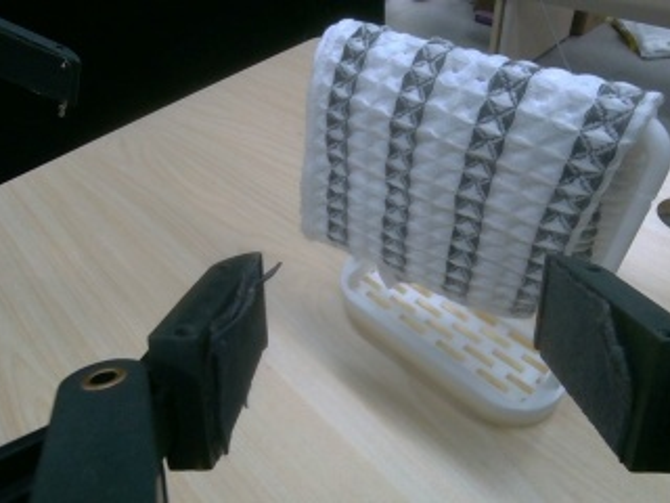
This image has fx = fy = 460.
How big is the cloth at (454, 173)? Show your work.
True size ≈ 13.7 cm
Opposite edges: (307, 138), (598, 207)
Size in the image = √((598 − 307)² + (207 − 138)²) = 299 px
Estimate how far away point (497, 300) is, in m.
0.226
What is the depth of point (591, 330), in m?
0.082
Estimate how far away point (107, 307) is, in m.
0.356
